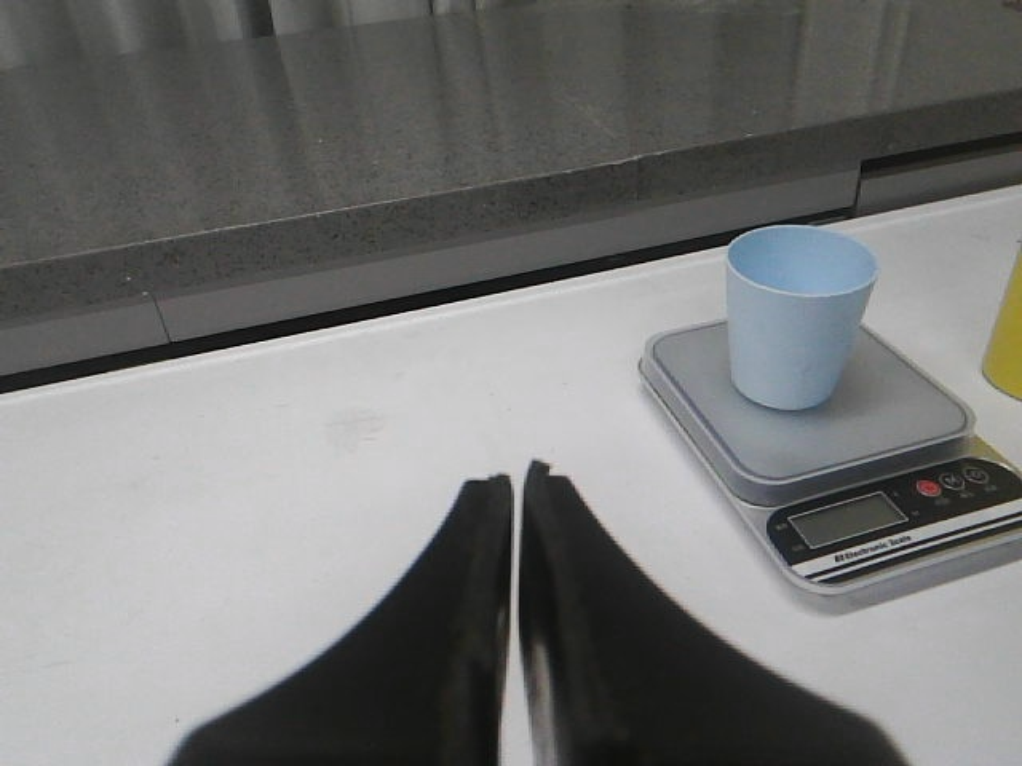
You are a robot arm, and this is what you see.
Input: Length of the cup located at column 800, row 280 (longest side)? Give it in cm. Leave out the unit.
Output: 10.1
